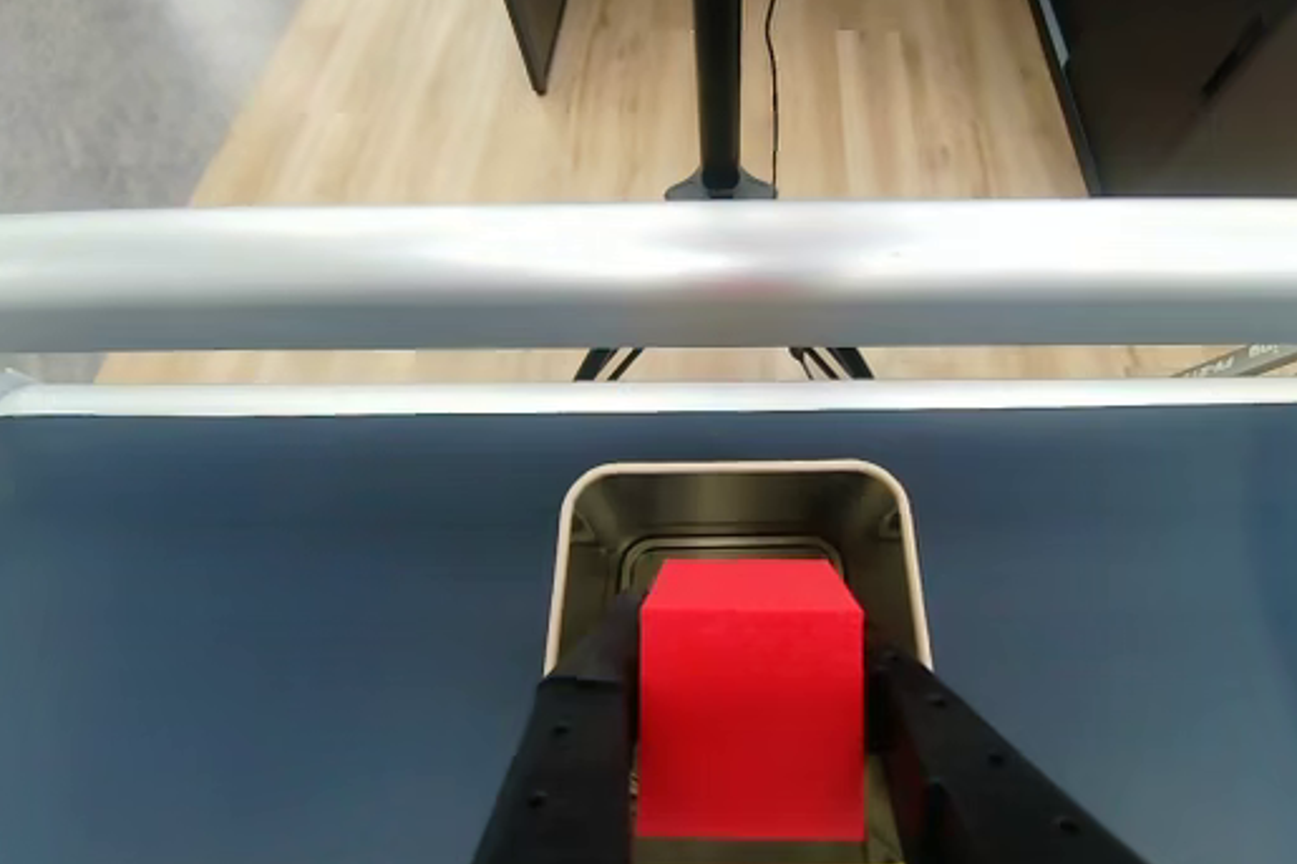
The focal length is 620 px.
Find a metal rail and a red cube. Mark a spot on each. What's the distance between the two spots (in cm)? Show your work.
Metal rail: pixel (739, 275), depth ≈ 17.4 cm
Red cube: pixel (749, 696), depth ≈ 11.1 cm
Difference in the image plane ≈ 8.7 cm
Depth difference = 17.4 - 11.1 = 6.3 cm
Total distance = √(difference in the image plane² + depth difference²) = √(8.7² + 6.3²) = 10.7 cm
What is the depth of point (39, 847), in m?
0.207
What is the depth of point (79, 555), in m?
0.238
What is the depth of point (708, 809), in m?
0.113
